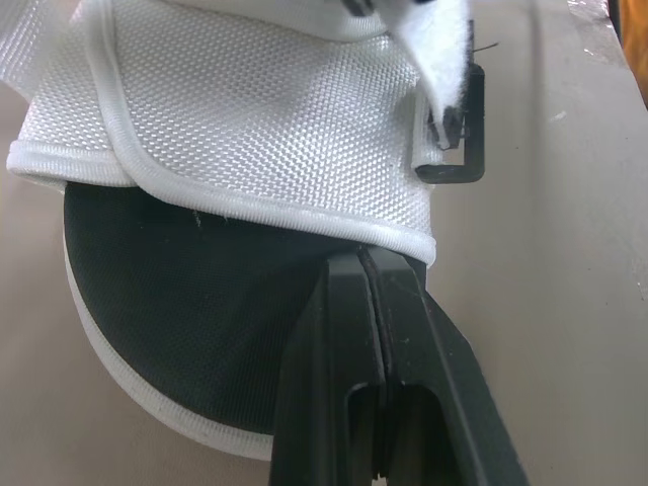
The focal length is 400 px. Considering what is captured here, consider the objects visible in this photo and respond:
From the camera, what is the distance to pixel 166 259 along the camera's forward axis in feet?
0.307

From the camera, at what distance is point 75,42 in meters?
0.096

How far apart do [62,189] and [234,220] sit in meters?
0.046

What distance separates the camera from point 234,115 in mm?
94

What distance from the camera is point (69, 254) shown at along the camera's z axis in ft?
0.309

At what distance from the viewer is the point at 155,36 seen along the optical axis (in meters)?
0.095

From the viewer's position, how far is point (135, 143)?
0.091 meters

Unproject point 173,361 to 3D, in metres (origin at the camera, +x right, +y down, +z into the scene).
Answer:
(-0.033, 0.026, 0.087)

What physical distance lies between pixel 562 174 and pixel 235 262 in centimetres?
16.9

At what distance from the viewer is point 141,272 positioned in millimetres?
92

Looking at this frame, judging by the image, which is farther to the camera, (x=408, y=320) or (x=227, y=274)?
(x=227, y=274)

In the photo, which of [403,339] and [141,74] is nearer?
[403,339]

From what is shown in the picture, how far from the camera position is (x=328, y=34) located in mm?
94

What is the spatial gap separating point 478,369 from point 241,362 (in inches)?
2.00

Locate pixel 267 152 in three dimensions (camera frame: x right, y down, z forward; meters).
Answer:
(-0.013, -0.021, 0.092)

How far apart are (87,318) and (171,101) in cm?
5.4

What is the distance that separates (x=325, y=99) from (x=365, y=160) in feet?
0.058

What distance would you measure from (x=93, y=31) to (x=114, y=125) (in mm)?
25

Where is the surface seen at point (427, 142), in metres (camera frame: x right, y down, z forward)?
(0.025, -0.025, 0.096)

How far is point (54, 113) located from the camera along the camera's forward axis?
94mm
